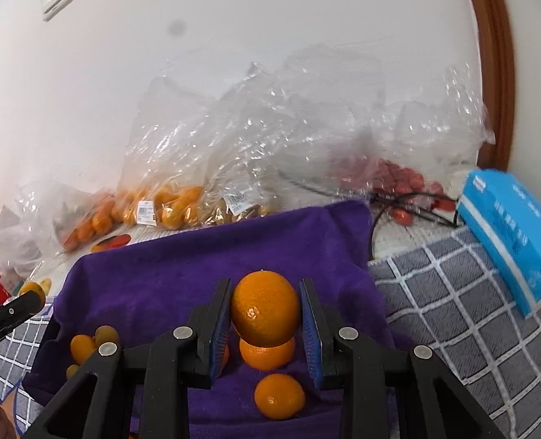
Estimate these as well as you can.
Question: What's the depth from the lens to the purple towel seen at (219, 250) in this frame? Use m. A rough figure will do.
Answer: 0.27 metres

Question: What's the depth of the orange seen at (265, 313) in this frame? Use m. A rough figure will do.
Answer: 0.10 metres

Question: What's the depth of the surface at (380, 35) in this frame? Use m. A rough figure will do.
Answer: 0.29 metres

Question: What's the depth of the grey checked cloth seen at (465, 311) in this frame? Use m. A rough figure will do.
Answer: 0.15 metres

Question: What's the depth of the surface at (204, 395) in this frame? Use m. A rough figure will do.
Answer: 0.15 metres

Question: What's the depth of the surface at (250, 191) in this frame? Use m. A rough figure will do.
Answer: 0.31 metres

